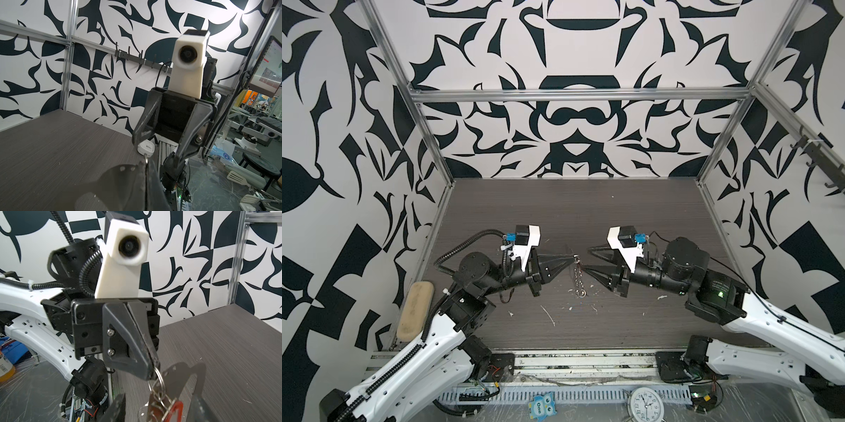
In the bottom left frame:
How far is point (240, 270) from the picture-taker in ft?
2.46

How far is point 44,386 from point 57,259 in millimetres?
537

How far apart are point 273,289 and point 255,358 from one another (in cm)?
31.8

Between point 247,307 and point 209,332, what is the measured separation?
31.1cm

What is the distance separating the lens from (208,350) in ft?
1.89

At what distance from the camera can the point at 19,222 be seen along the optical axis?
521 mm

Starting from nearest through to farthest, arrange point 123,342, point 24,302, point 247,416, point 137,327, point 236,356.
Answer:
point 137,327 → point 123,342 → point 24,302 → point 247,416 → point 236,356

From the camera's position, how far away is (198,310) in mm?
853

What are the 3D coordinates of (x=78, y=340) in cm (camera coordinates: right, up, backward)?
(-6.5, -2.4, -17.0)

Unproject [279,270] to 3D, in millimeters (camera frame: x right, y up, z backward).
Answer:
(575, 179, -560)

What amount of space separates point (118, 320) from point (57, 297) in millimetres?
217

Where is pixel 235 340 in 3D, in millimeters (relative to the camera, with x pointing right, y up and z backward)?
(398, -95, -596)

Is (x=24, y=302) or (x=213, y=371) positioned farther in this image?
(x=213, y=371)

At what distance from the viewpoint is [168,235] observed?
0.63 m

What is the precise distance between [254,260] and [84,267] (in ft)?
2.59

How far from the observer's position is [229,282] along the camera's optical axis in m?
0.81

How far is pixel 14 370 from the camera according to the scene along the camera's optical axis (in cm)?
67.1

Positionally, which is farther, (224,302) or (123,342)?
(224,302)

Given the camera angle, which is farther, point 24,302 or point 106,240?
point 24,302

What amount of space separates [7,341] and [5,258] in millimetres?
456

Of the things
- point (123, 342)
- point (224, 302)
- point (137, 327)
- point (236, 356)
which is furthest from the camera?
point (224, 302)

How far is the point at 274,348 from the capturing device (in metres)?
0.53

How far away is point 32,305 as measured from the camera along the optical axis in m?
0.32
